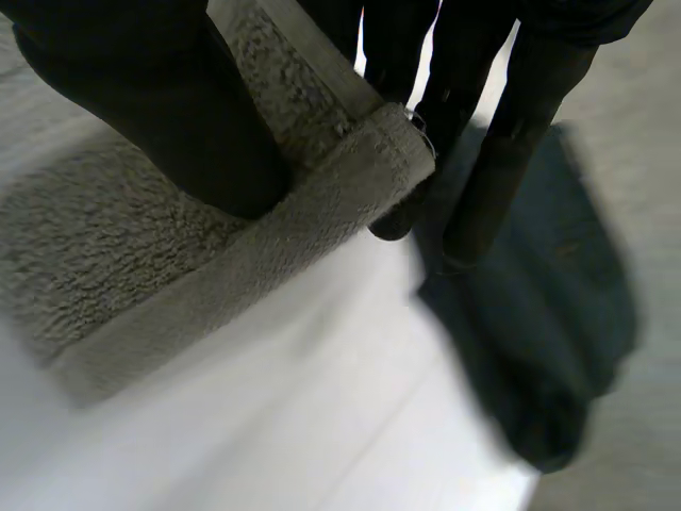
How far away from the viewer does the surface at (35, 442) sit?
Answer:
17cm
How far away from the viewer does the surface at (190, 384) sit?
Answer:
21cm
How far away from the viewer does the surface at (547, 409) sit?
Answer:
28cm
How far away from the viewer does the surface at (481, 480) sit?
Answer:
30cm
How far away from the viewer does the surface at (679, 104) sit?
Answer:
51cm
